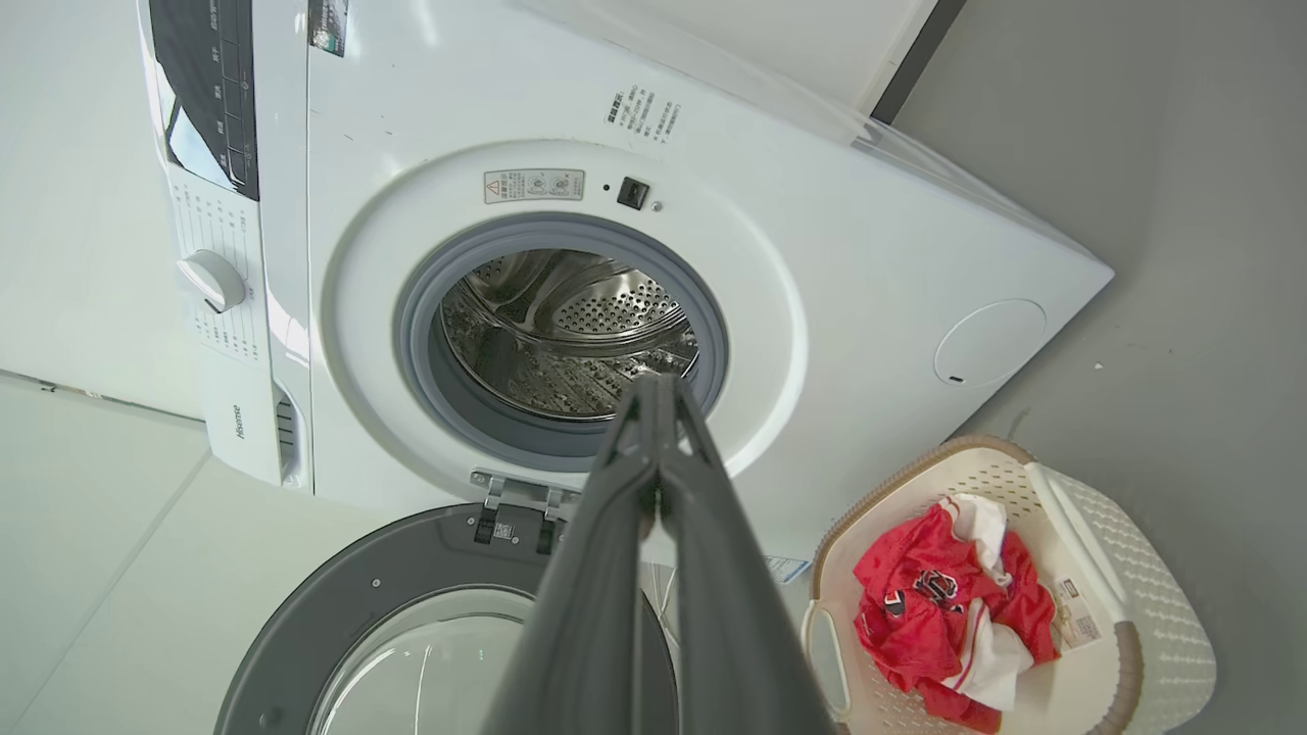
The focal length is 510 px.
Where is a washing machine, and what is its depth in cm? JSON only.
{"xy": [519, 207], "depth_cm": 42.7}
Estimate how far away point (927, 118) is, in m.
0.836
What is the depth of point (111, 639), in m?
0.868
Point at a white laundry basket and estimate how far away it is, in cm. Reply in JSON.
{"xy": [1127, 685], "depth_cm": 28.1}
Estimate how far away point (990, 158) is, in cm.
68.5
